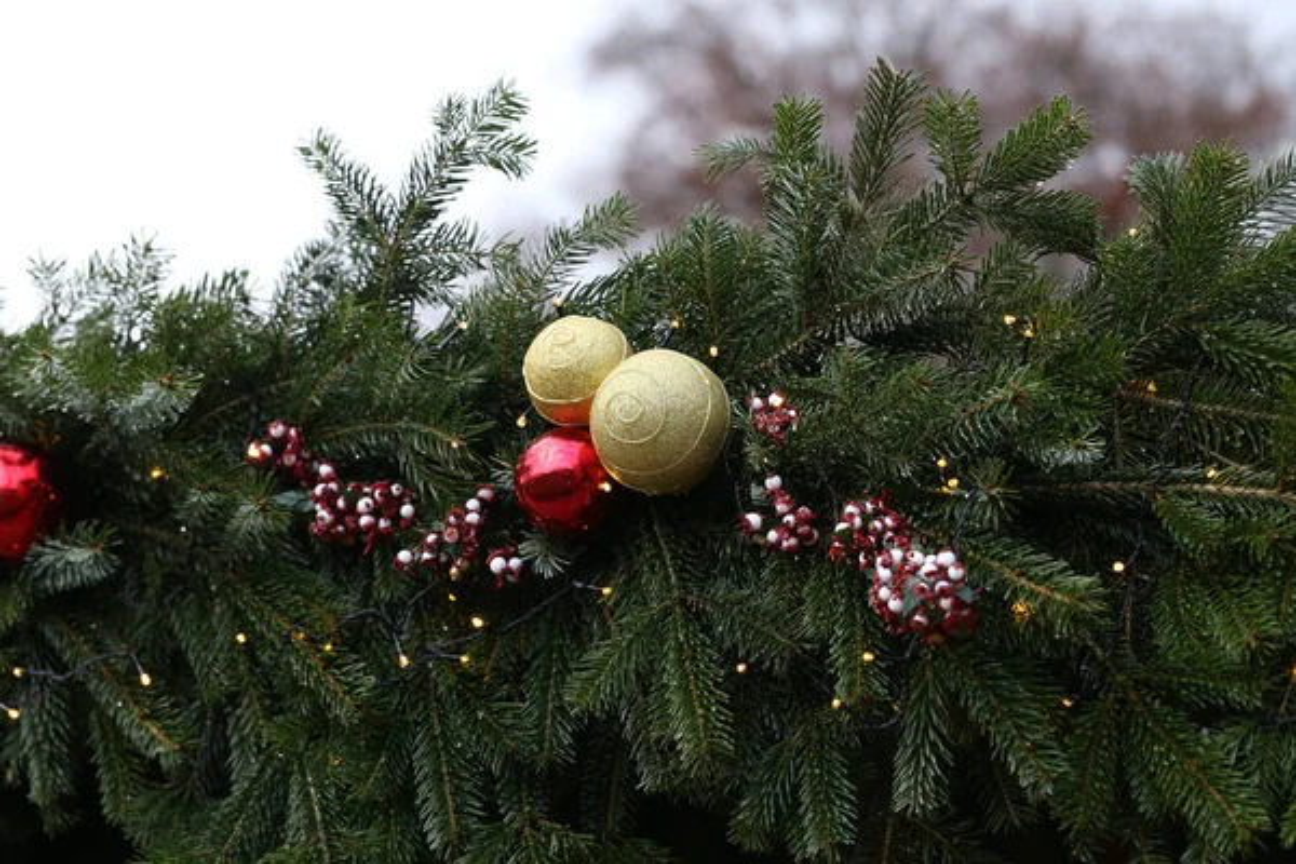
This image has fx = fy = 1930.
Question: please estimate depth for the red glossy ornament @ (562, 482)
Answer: The red glossy ornament @ (562, 482) sits about 108.2 cm away.

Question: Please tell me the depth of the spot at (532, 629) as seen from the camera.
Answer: 113.9 cm or so.

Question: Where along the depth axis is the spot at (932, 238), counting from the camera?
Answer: 109.7 cm from the camera.

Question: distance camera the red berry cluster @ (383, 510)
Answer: About 115.6 cm from the camera.

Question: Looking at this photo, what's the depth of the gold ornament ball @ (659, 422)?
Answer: I'd estimate 104.4 cm.

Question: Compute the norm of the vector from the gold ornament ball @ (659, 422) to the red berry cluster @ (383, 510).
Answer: Around 20.6 cm.

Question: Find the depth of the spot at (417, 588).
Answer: The camera is 116.2 cm from the spot at (417, 588).

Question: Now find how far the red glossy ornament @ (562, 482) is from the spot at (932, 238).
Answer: Around 25.2 cm, point to point.

